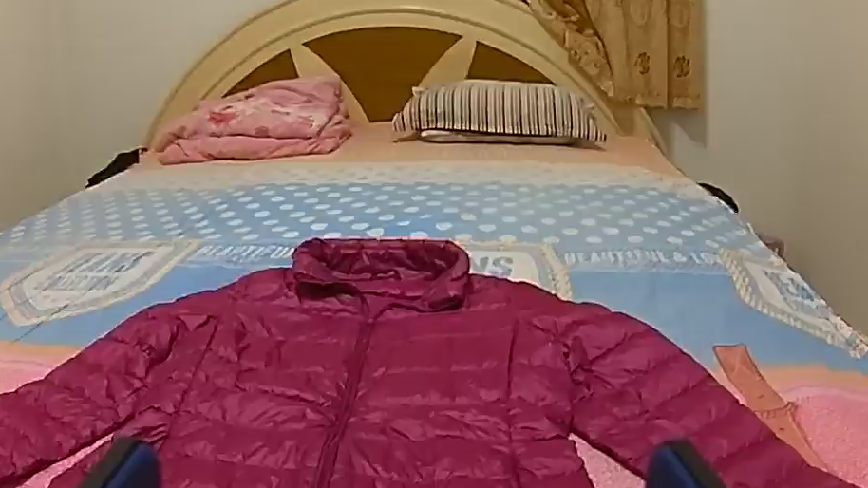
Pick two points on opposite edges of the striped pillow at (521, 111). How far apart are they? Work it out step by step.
Real span ≈ 57.6 cm
Edges: (402, 109), (594, 113)
Apparent span = √((594 - 402)² + (113 - 109)²) = 192 px
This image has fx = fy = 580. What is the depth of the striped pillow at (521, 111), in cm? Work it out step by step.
Depth = focal length × real span / apparent span = 580 × 57.6 / 192 = 174.0 cm
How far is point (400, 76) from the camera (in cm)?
197.3
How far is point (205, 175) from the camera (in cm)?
146.8
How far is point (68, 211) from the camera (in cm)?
124.2
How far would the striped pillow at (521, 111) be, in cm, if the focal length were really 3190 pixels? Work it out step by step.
Depth = focal length × real span / apparent span = 3190 × 57.6 / 192 = 957.0 cm
